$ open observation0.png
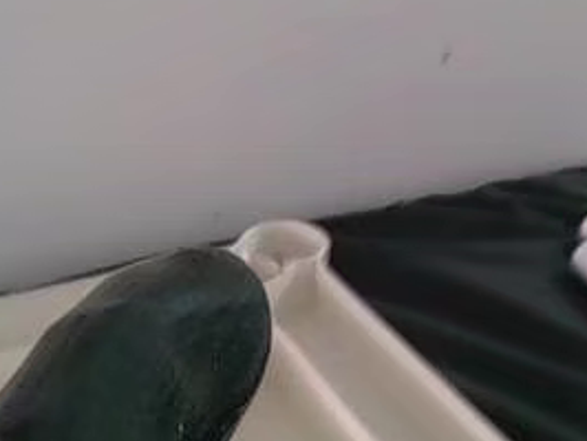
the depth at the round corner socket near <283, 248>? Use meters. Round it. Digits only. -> 0.59
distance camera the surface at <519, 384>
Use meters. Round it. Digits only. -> 0.48
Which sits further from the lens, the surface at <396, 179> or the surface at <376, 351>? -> surface at <396, 179>
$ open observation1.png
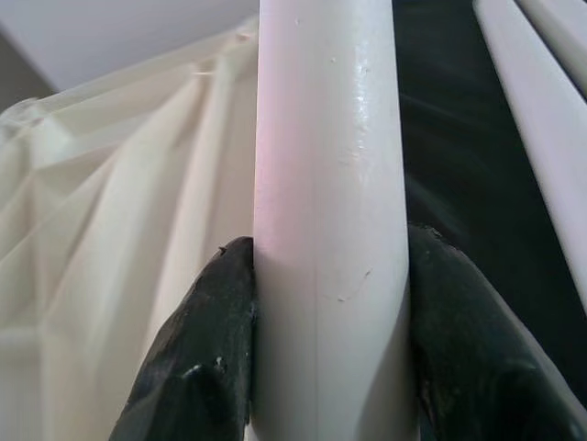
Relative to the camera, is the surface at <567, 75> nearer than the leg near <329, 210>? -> no
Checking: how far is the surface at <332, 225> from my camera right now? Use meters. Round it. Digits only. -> 0.07
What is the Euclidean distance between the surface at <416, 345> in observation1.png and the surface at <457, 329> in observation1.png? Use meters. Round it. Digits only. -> 0.01
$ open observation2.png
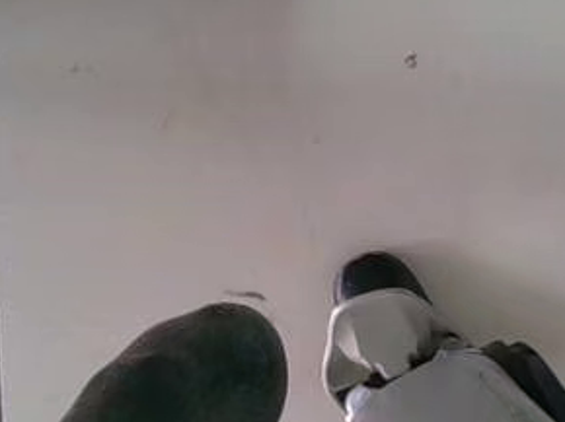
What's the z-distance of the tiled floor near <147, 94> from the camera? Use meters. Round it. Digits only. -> 0.69
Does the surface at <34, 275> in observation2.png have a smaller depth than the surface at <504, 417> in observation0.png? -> no
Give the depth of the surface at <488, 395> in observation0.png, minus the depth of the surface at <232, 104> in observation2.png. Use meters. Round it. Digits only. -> -0.20
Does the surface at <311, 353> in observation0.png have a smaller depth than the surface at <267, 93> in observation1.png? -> no
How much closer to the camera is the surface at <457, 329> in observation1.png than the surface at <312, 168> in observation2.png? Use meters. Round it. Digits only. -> 0.61
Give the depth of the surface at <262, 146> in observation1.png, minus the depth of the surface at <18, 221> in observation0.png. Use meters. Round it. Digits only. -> -0.48
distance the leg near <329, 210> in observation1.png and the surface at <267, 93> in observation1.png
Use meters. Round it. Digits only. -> 0.03
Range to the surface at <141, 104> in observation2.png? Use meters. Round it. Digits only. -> 0.69
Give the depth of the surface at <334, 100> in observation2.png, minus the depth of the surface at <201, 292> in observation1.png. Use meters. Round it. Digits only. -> 0.60
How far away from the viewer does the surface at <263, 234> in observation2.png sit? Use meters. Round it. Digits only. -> 0.68
